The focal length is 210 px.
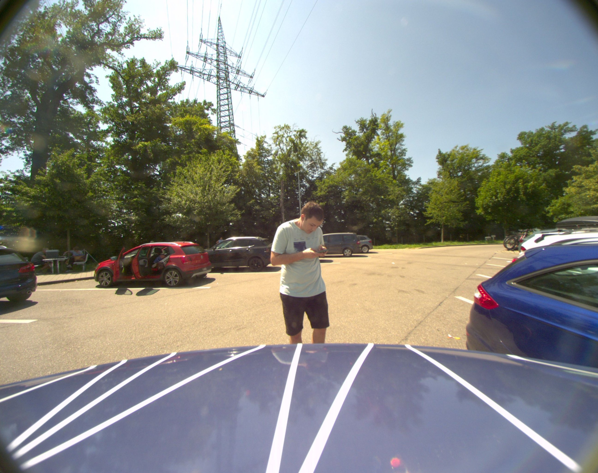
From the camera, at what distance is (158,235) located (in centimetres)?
2067

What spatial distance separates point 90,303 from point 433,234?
40.1 meters

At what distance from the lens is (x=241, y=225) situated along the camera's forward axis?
23001mm

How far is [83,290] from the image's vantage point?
24.3 ft

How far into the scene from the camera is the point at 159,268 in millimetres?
7080

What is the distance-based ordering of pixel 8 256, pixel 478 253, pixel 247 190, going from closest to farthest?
pixel 8 256
pixel 478 253
pixel 247 190

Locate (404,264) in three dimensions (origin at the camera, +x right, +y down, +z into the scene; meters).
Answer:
(5.57, 1.37, 11.20)

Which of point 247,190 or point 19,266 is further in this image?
point 247,190

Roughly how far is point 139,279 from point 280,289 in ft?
21.5

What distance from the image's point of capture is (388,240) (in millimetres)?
34735

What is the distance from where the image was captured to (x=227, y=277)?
30.0 ft

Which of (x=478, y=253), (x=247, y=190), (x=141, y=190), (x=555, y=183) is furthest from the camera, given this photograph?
(x=555, y=183)

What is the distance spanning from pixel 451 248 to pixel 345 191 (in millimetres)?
15804

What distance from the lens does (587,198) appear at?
14217mm

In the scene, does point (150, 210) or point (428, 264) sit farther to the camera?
point (150, 210)

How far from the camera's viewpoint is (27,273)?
17.9ft

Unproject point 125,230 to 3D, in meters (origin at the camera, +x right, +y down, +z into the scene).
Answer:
(-16.02, -0.73, 19.27)

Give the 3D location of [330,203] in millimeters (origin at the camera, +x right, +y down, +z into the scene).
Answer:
(3800, -4459, 26248)

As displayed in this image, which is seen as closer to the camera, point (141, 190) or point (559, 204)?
point (141, 190)

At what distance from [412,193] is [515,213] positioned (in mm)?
14574

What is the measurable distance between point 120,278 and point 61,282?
13.5 ft

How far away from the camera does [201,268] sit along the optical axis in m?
7.52

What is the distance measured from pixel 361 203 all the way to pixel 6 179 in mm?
37164
